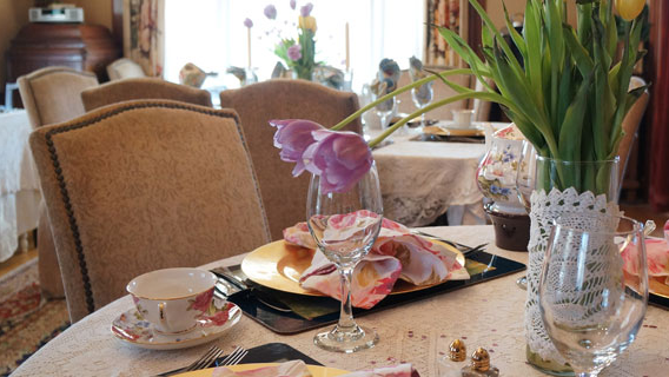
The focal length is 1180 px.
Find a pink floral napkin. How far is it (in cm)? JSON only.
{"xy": [377, 263], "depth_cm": 156.6}
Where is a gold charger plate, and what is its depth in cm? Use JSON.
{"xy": [299, 259], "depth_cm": 167.2}
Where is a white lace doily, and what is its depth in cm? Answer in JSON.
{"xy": [540, 244], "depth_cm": 133.4}
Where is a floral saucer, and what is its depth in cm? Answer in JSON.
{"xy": [178, 341], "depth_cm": 137.7}
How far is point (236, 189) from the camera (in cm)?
198.4
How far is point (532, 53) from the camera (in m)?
1.314
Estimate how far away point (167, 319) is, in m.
1.386
